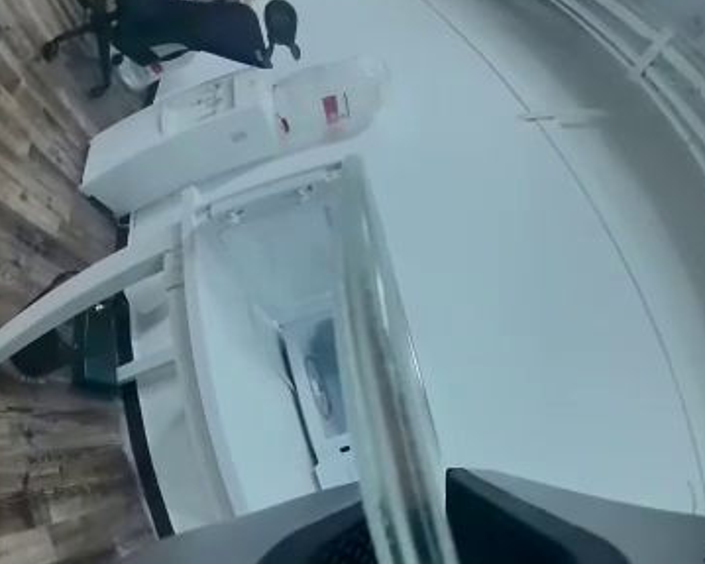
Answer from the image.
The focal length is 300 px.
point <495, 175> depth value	1244 mm.
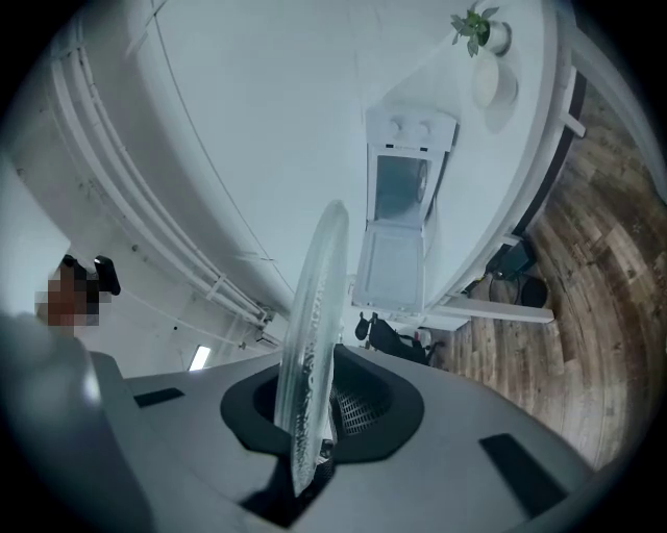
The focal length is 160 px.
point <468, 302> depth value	479 mm.
